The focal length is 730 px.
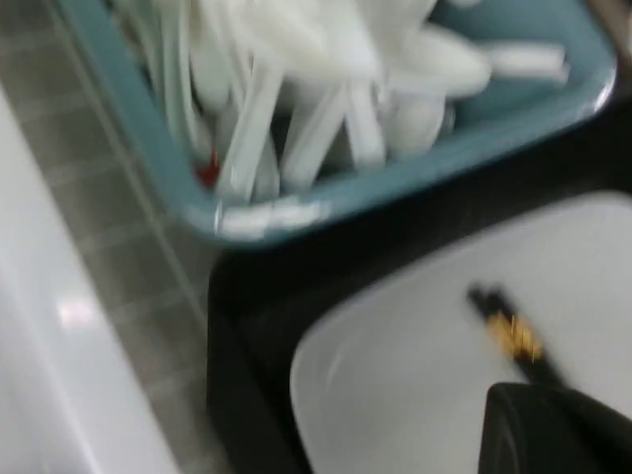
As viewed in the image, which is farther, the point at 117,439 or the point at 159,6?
the point at 159,6

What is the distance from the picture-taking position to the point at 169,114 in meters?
0.30

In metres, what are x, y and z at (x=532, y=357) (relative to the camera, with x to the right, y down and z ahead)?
(0.107, 0.060, 0.371)

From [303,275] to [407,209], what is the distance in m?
0.07

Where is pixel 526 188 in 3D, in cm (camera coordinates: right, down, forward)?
(11.4, -2.6, 40.8)

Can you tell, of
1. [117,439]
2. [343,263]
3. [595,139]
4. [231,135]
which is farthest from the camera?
[595,139]

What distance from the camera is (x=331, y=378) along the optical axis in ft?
1.10

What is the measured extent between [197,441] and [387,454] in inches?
3.42

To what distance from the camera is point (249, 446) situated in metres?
0.30

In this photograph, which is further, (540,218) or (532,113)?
(540,218)

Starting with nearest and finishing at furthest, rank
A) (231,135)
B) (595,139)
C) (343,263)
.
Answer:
(231,135), (343,263), (595,139)

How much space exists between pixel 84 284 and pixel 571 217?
0.966 feet

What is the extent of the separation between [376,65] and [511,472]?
0.756 ft

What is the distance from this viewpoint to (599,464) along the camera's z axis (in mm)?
95

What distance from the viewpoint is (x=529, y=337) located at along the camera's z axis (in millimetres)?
374

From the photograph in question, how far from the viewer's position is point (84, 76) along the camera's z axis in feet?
1.15

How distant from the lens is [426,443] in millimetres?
344

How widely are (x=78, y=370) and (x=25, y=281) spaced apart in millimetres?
27

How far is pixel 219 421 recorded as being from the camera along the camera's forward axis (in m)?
0.30

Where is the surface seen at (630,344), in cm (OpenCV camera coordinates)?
(16.4, 5.6, 39.5)

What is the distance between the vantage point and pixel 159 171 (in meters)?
0.26

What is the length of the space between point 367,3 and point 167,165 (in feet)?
0.39

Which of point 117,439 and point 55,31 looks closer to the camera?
point 117,439
